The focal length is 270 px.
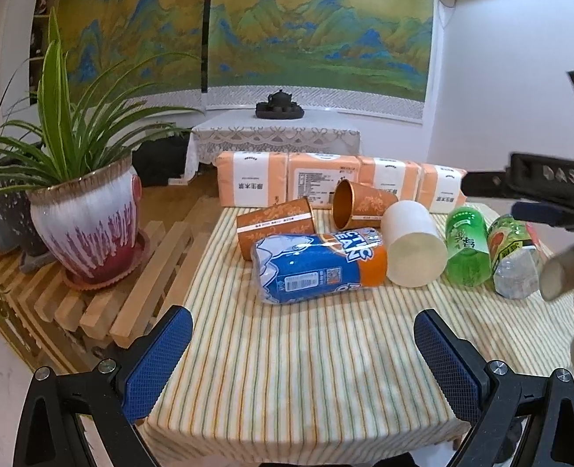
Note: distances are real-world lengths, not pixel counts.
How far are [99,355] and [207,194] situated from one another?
885mm

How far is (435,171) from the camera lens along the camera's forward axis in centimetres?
41.4

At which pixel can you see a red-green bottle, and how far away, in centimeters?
(515, 258), 23.5 centimeters

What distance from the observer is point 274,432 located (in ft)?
0.514

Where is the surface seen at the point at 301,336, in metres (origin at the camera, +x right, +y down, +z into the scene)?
(0.013, 0.094, 0.235)

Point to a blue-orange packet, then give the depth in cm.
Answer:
[317, 265], 24.0 cm

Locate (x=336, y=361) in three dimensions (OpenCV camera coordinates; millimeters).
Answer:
(41, 110, 211)

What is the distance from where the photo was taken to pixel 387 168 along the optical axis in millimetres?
415

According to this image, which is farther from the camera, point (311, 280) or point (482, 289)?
point (482, 289)

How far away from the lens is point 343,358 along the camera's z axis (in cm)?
21.4

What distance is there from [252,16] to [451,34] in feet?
4.328

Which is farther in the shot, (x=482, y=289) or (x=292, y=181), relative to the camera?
(x=292, y=181)

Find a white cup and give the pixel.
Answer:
[412,248]

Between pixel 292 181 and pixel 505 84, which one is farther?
pixel 505 84

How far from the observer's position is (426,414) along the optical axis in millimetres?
159

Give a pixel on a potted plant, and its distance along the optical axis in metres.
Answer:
(87, 227), 0.235 metres

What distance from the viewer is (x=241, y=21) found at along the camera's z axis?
1.314 metres

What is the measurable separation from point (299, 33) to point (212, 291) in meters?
1.712

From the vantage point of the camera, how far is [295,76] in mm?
1526

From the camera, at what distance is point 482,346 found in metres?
0.207

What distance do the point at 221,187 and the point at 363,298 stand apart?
0.283 metres

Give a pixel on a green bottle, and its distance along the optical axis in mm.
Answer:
(466,251), 265 mm
